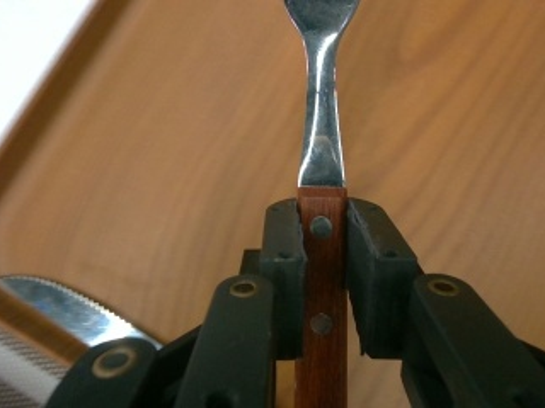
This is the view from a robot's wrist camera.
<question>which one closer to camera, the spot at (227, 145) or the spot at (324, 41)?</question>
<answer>the spot at (324, 41)</answer>
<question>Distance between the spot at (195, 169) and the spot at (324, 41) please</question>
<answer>8.1 centimeters</answer>
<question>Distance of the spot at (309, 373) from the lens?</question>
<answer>9.5 centimeters</answer>
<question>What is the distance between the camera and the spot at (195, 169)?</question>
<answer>15.7 centimeters</answer>
